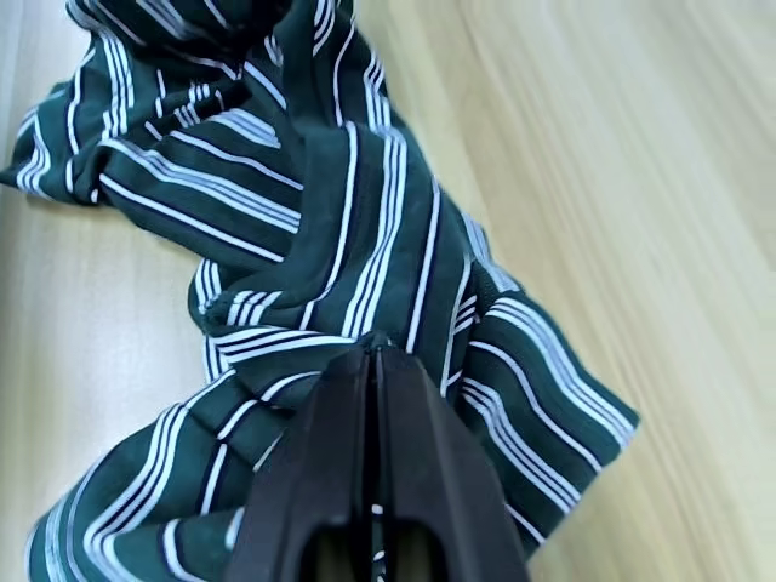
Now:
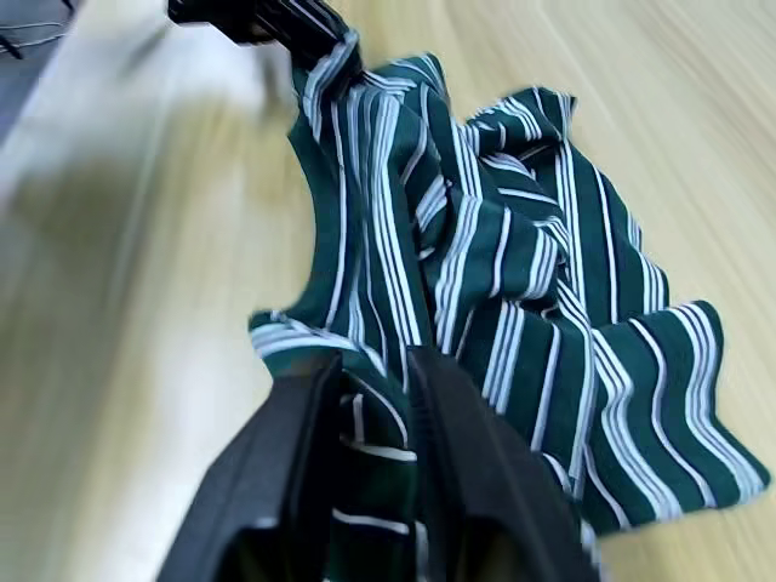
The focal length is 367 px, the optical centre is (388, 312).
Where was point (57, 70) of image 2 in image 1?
out of view
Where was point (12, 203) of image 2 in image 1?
out of view
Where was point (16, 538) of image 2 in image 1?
out of view
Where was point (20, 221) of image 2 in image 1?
out of view
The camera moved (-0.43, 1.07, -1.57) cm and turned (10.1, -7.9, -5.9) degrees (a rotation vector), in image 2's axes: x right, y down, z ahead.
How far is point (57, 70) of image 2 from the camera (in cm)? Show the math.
Match in image 1: out of view, so can't triangulate
Estimated depth ~ 25.8 cm
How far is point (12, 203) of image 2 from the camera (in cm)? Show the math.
Match in image 1: out of view, so can't triangulate
Estimated depth ~ 19.8 cm
